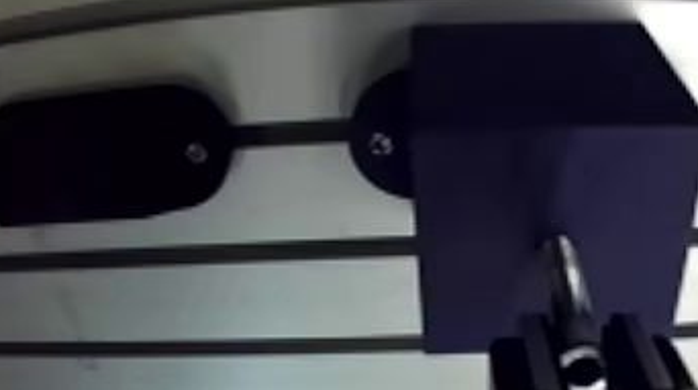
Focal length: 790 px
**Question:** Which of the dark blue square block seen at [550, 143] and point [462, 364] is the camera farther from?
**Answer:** Point [462, 364]

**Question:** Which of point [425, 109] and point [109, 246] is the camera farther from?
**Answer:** Point [109, 246]

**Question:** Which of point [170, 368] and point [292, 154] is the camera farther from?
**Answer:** Point [170, 368]

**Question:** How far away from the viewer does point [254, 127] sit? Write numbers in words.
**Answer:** Twenty-eight centimetres

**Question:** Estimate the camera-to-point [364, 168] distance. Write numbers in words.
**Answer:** Twenty-six centimetres

